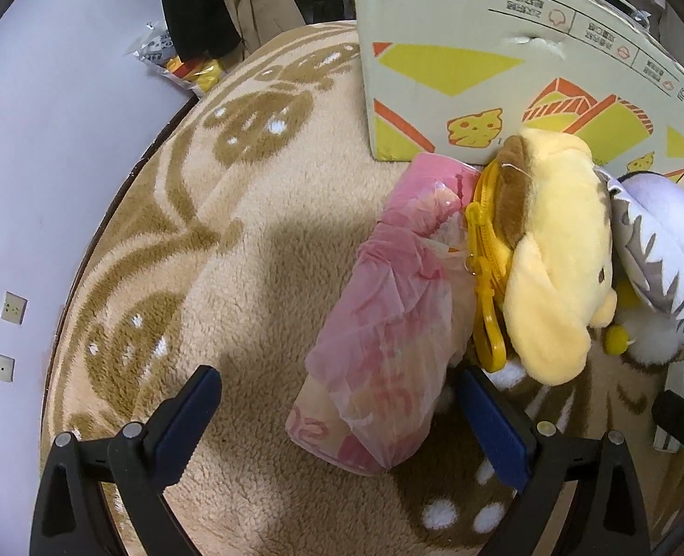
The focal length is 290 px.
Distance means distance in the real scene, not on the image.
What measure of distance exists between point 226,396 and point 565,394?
16.3 centimetres

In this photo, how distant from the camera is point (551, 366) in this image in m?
0.075

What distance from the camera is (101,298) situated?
0.162 metres

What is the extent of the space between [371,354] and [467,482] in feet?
0.253

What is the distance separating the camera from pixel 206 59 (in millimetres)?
603

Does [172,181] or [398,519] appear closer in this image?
[398,519]

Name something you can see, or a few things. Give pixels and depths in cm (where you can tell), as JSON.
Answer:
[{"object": "beige patterned rug", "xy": [250, 262], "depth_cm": 13.9}, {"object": "cardboard box", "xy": [507, 70], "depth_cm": 8.0}, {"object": "pink plastic-wrapped pack", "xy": [385, 346], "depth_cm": 8.9}, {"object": "purple-haired plush doll", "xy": [661, 243]}, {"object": "yellow plush dog", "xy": [558, 257], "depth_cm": 7.5}, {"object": "snack bag", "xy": [175, 61]}]

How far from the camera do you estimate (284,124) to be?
17.5cm

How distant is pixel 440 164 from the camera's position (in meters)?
0.115

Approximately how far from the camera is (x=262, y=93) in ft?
0.690

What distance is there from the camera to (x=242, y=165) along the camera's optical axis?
171mm

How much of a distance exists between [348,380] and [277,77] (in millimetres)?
266

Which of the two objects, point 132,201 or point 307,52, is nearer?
point 132,201

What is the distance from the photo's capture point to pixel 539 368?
0.077 meters

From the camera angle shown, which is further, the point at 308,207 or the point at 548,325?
the point at 308,207

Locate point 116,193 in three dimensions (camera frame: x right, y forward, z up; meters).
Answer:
(-0.769, 0.729, 0.297)

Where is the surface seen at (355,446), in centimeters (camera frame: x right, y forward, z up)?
(0.5, 8.9, -5.9)

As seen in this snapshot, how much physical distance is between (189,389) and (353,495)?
0.081 metres
